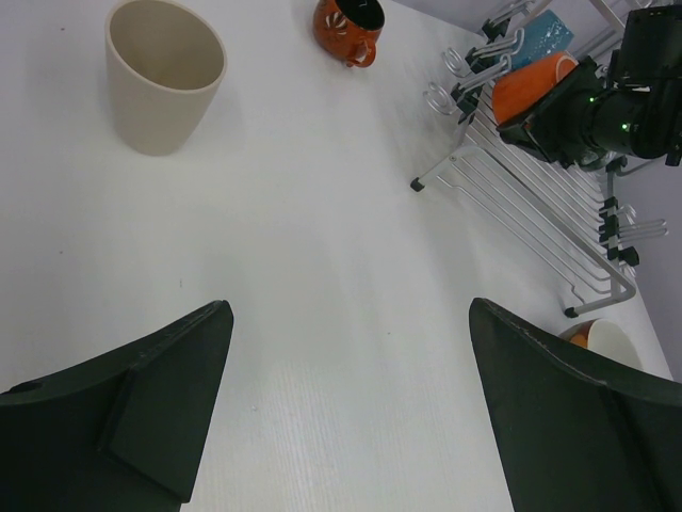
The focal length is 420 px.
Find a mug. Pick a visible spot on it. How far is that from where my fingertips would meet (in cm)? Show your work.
Where the fingertips would meet: at (349, 310), depth ≈ 14.9 cm
Mug: at (346, 26), depth ≈ 46.7 cm
Forward = object depth - fingertip depth = 46.7 - 14.9 = 31.8 cm
Right of the fingertips ≈ -0.1 cm
Down from the fingertips ≈ -28.0 cm
Total distance = √(forward² + right² + down²) = √(31.8² + (-0.1)² + (-28.0)²) = 42.4 cm
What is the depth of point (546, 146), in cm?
47.1
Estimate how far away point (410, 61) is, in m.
0.597
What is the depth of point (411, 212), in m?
0.496
